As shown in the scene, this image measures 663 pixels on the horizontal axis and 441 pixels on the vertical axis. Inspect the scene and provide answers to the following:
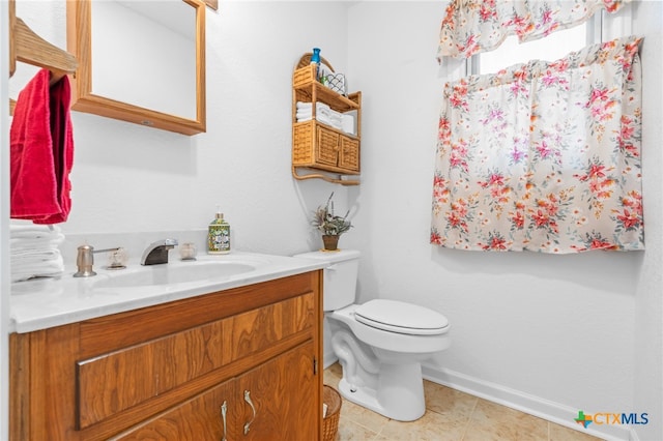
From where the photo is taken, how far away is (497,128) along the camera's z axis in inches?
65.7

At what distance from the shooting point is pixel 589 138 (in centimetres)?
143

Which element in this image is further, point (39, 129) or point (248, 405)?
point (248, 405)

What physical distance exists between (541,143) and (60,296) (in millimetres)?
1868

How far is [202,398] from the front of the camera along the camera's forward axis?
0.73 metres

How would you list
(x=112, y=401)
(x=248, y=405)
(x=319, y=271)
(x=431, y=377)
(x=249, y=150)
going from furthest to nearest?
(x=431, y=377), (x=249, y=150), (x=319, y=271), (x=248, y=405), (x=112, y=401)

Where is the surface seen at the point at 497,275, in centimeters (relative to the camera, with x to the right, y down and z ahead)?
(90, 30, 173)

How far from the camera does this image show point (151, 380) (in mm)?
641

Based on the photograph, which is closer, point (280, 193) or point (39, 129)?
point (39, 129)

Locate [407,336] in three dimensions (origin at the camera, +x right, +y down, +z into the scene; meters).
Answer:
(0.34, 0.52, 1.43)

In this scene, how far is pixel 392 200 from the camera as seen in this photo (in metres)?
2.07

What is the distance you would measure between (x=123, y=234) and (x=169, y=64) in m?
0.62

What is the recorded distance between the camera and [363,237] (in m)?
2.19

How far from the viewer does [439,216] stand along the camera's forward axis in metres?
1.82

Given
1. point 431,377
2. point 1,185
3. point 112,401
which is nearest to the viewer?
point 1,185

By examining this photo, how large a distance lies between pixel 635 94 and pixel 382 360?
1614 millimetres

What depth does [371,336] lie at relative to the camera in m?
1.53

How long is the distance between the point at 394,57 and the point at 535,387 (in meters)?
2.05

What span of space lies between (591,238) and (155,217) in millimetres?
1809

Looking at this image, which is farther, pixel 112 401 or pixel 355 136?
pixel 355 136

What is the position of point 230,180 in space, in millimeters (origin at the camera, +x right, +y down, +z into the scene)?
(-449, -177, 1421)

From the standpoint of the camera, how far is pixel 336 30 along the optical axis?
2.12 m

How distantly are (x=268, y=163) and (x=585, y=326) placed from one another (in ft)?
5.62
